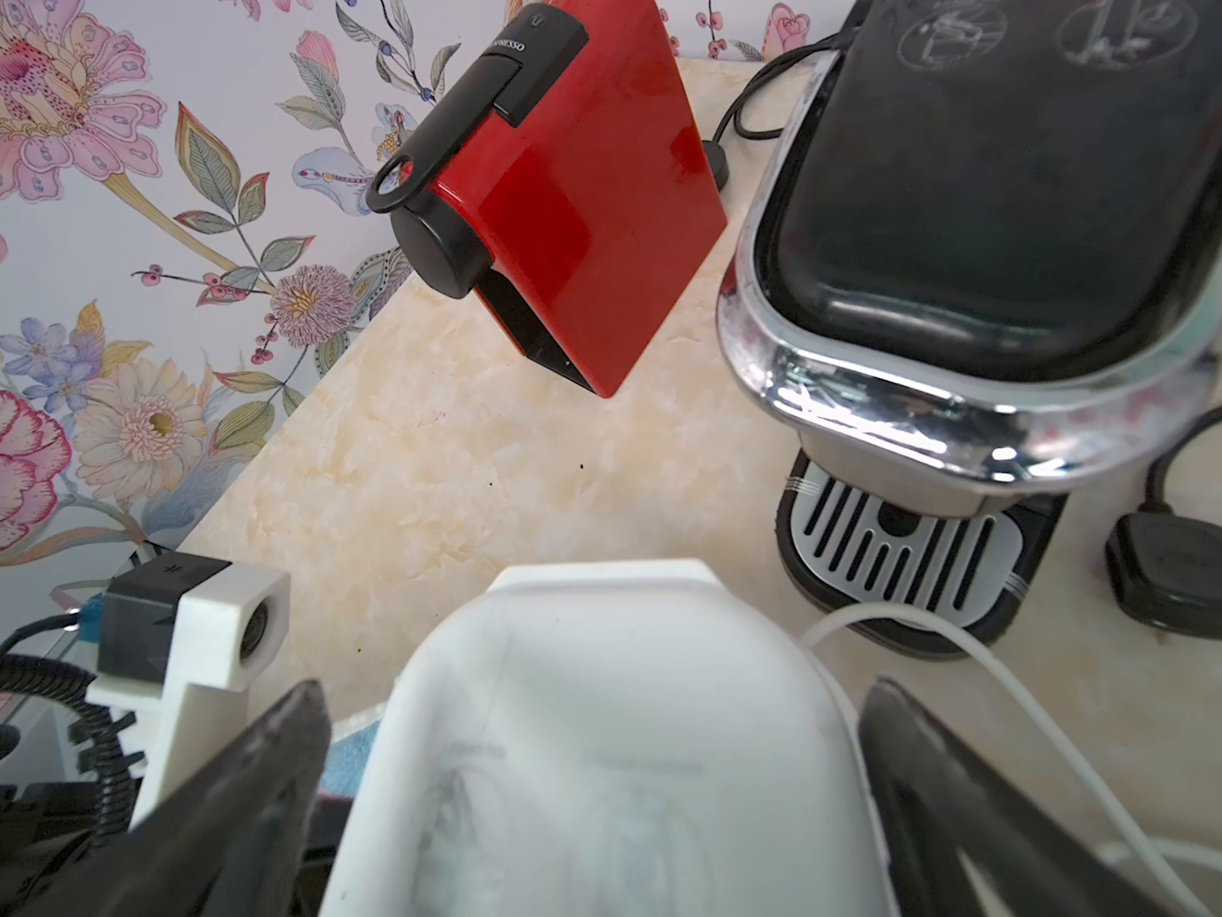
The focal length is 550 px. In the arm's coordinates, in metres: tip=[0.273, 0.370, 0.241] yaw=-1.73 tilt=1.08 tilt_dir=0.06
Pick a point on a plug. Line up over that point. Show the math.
Plug: at (1180, 575)
Spot straight below the gripper: (769, 766)
Offset right in the image ≈ 0.180 m
Offset up in the image ≈ 0.061 m
Image right, in the arm's axes = (cos(yaw), sin(yaw)) = (cos(-1.73), sin(-1.73)) = (-0.159, -0.987)
Image up, in the arm's axes = (-sin(yaw), cos(yaw)) = (0.987, -0.159)
Move = offset right * image right + offset up * image up = 0.180 * (-0.159, -0.987) + 0.061 * (0.987, -0.159) = (0.032, -0.187) m
New position = tip + move = (0.273, 0.370) + (0.032, -0.187) = (0.305, 0.183) m
Length of the move = sqrt(0.032^2 + (-0.187)^2) = 0.190 m
Lined up before the move (within 0.02 m)? 0.190 >= 0.02, so no
